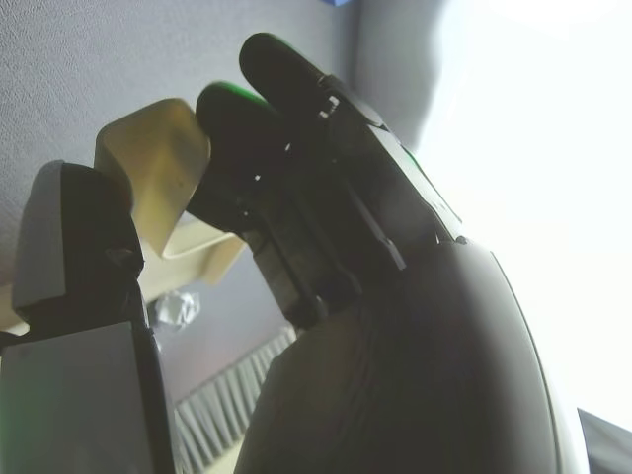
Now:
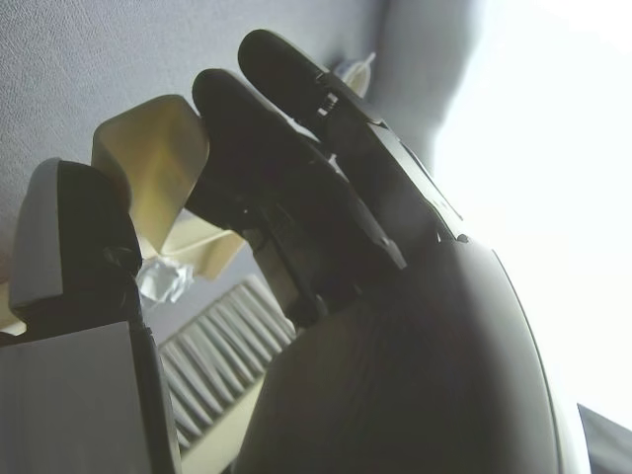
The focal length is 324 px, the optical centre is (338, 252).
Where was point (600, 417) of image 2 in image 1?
[602, 420]
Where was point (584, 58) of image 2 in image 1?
[540, 81]
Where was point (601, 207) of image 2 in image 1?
[575, 216]
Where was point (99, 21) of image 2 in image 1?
[80, 94]
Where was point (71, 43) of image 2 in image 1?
[56, 117]
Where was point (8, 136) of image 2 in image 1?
[3, 201]
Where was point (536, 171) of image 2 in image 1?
[509, 185]
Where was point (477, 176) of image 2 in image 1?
[455, 192]
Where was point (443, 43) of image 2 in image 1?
[410, 74]
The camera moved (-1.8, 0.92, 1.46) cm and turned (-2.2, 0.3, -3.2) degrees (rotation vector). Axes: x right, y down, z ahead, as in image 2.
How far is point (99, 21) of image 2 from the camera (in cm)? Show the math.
In image 1: (80, 94)
Lens distortion: small
With the camera's turn undone = (80, 94) rotated by (2.2, -0.3, 3.2) degrees = (82, 63)
Shift in y = 63 - 21 = 42 px
Pixels from centre = 63 - 252 = -189 px
Depth = (focal length * move down - pixels from centre * move ahead) / shift = (324 * 0.92 - (-189) * 1.46) / 42 = (298.08 - (-275.94)) / 42 = 574.02 / 42 = 13.7 cm
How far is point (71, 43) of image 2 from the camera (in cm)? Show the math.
In image 1: (56, 117)
Lens distortion: small
With the camera's turn undone = (56, 117) rotated by (2.2, -0.3, 3.2) degrees = (56, 85)
Shift in y = 85 - 43 = 42 px
Pixels from centre = 85 - 252 = -167 px
Depth = (focal length * move down - pixels from centre * move ahead) / shift = (324 * 0.92 - (-167) * 1.46) / 42 = (298.08 - (-243.82)) / 42 = 541.9 / 42 = 12.9 cm
